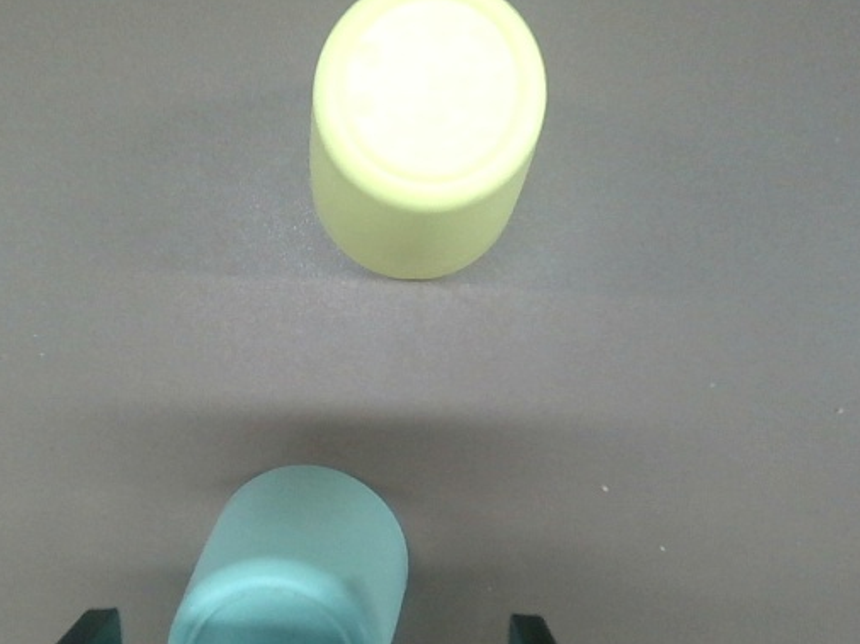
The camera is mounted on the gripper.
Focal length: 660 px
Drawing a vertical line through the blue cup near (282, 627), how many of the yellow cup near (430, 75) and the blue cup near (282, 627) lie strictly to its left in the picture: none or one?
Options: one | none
none
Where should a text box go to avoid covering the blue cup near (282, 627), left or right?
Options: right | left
right
